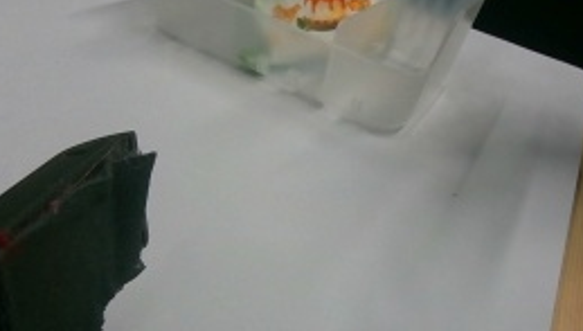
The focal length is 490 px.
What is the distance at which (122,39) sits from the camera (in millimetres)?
368

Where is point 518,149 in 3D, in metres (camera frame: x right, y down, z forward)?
(0.166, -0.011, 0.344)

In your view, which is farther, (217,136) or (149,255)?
(217,136)

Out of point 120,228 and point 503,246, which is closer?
point 120,228

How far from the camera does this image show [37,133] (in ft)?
0.890

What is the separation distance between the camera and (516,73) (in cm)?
45.3

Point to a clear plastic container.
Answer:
(397,37)

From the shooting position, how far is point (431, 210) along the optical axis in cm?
27.4

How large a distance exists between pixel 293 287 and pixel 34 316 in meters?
0.160

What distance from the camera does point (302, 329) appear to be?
0.203 meters

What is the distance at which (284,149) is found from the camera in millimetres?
297

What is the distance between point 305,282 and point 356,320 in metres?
0.028

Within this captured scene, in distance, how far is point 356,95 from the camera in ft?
1.028

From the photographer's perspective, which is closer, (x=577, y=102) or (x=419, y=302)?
(x=419, y=302)

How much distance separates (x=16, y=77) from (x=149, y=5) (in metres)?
0.150

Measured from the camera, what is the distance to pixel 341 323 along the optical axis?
208 mm

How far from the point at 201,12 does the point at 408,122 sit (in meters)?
0.167

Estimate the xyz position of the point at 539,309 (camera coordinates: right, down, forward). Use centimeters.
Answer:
(11.9, 6.9, 22.9)
